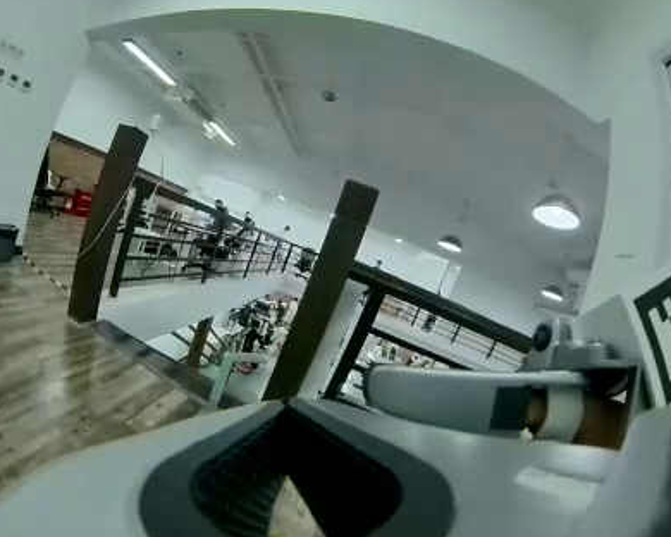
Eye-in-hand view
true distance the point at <301, 205> to the point at <207, 388>:
5.3m.
depth of the point at <207, 388>:
1.3m.
viewer distance to the point at <511, 198>:
5.0m.
true distance the point at <298, 286> to the point at <386, 284>:
5.9m.
the point at <301, 205> distance from viewpoint:
6.1m.
